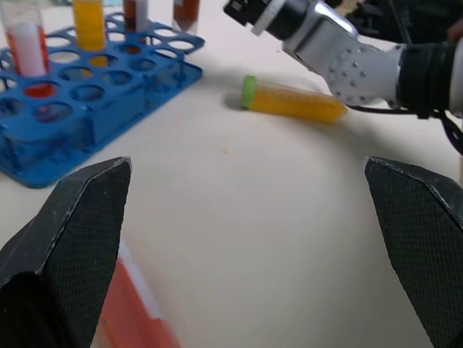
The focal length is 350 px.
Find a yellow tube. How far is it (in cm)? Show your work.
Position in the image: (265, 97)
Edge pixels: (243, 91), (341, 115)
Size in pixels = √((341 - 243)² + (115 - 91)²) = 101 px
Physical size ≈ 10.9 cm
Distance = focal length · physical size / size in pixels = 350 · 10.9 / 101 = 37.8 cm
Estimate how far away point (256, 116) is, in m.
0.362
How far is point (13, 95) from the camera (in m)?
0.261
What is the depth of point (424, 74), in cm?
27.9
